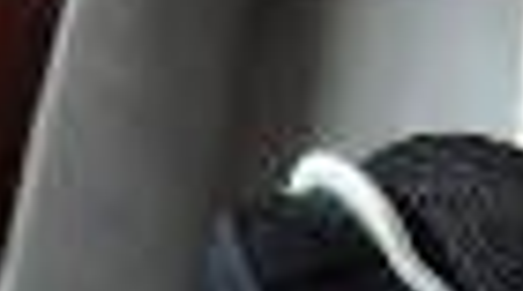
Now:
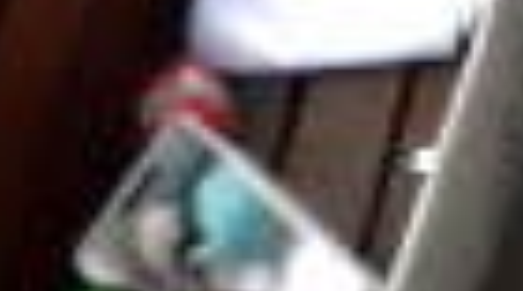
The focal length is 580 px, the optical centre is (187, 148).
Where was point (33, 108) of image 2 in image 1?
out of view
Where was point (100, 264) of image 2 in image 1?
out of view
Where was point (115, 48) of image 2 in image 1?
[9, 118]
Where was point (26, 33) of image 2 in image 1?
out of view
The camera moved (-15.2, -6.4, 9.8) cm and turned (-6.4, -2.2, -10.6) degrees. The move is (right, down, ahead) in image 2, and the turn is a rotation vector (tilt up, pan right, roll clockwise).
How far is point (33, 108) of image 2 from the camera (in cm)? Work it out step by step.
In image 1: out of view, so can't triangulate
Estimated depth: about 92.9 cm
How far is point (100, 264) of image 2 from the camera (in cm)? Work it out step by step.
In image 1: out of view, so can't triangulate
Estimated depth: about 88.4 cm
